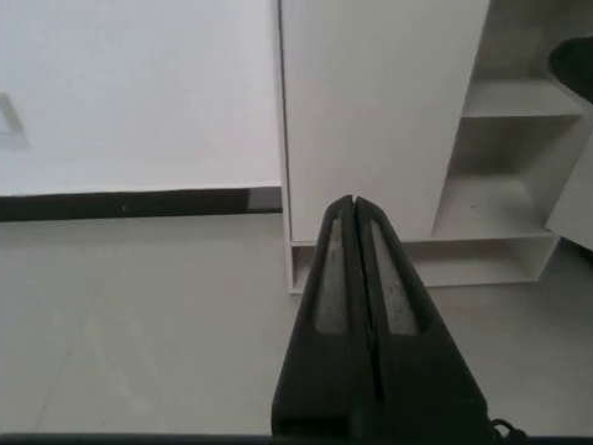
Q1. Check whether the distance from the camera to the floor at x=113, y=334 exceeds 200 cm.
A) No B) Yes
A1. A

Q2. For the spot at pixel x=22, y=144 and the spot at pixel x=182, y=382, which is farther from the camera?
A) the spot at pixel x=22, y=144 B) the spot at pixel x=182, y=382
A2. A

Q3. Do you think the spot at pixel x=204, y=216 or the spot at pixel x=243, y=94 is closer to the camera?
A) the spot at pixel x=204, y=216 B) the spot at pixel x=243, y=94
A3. B

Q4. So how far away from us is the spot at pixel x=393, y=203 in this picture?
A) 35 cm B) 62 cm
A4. B

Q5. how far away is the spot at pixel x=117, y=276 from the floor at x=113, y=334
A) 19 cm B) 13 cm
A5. B

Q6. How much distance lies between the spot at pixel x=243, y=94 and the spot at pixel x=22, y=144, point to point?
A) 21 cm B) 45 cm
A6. B

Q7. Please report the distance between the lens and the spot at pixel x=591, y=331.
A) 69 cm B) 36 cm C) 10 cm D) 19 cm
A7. A

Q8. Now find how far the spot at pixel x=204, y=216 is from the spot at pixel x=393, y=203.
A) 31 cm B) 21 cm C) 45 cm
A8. C

